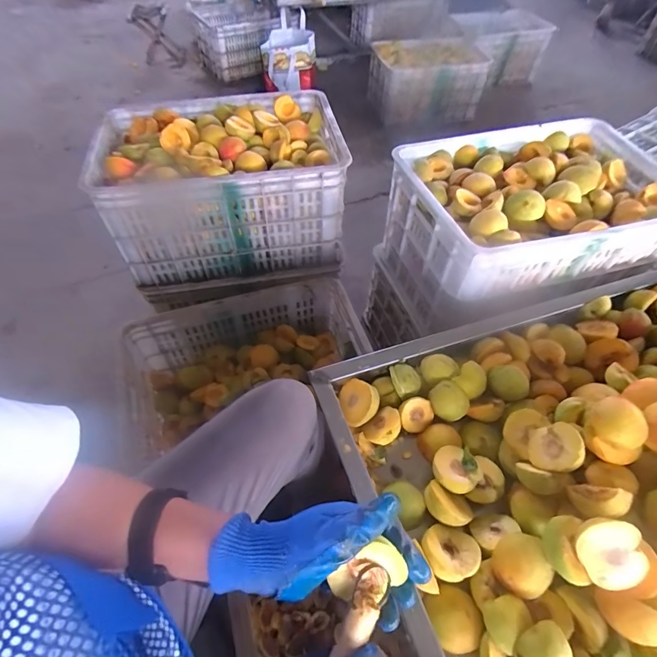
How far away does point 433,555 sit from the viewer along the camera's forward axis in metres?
0.475

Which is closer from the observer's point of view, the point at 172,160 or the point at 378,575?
the point at 378,575

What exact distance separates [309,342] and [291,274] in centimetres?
17.9

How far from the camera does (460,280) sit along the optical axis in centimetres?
69.3

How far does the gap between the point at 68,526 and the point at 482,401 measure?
0.539 metres

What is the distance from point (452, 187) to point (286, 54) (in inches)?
57.10

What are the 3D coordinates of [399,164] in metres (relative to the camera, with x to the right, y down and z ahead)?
(0.143, -0.333, 0.802)

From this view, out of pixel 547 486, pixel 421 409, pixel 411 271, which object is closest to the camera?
pixel 547 486

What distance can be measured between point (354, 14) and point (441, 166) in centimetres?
185.9

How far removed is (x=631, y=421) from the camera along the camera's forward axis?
47.9 cm

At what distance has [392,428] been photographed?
574mm

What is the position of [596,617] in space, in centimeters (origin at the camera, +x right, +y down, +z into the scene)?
(28.9, 31.3, 42.1)

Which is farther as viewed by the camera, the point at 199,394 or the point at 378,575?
the point at 199,394

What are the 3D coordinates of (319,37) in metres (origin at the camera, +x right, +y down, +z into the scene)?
(-0.051, -1.484, 2.014)

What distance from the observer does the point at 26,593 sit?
0.235m

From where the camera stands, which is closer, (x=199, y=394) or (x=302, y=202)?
(x=302, y=202)

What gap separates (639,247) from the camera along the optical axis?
75.2 centimetres

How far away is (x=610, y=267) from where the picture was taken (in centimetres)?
78.1

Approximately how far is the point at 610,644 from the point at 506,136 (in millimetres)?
891

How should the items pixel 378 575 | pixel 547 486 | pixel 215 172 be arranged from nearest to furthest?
1. pixel 378 575
2. pixel 547 486
3. pixel 215 172

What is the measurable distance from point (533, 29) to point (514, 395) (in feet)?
7.445

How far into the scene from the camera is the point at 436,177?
2.657ft

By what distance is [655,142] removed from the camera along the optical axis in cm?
95.9
